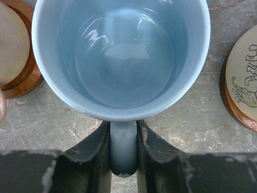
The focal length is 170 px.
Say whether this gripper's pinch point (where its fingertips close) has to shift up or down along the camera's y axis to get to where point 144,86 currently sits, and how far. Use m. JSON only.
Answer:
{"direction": "up", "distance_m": 0.027}

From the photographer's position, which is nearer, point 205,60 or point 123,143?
point 123,143

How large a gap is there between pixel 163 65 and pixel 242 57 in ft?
0.209

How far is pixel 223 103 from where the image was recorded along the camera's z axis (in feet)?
0.594

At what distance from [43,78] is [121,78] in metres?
0.091

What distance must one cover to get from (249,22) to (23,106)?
10.01 inches

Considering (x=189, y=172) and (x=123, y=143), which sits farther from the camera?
(x=123, y=143)

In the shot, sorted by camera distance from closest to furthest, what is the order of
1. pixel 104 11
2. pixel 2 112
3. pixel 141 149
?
pixel 141 149 < pixel 104 11 < pixel 2 112

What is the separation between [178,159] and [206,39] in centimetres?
7.3

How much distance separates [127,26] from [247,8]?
129 millimetres

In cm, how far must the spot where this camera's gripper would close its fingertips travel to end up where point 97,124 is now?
5.0

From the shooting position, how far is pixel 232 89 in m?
0.159

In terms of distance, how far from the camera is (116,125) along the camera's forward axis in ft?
0.327

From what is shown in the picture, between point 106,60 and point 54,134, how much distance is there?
103 mm

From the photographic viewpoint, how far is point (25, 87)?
0.178 metres

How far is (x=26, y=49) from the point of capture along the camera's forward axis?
0.551 ft

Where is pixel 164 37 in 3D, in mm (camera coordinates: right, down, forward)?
(28, -46, 135)

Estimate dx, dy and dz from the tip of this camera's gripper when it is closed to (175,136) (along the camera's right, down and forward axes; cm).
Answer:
(5.3, 2.3, 3.6)

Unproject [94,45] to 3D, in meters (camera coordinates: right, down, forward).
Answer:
(-0.029, -0.043, 0.145)

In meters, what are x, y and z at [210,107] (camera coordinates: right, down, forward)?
(0.086, 0.012, 0.182)

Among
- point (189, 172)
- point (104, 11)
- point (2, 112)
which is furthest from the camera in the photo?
point (2, 112)

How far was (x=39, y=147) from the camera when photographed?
0.192 m

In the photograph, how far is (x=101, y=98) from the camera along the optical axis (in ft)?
0.457

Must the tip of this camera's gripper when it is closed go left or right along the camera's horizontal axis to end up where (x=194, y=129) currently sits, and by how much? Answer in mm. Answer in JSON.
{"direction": "right", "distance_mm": 73}

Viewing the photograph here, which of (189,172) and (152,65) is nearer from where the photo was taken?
(189,172)

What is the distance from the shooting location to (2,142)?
194 mm

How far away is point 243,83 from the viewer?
5.48 inches
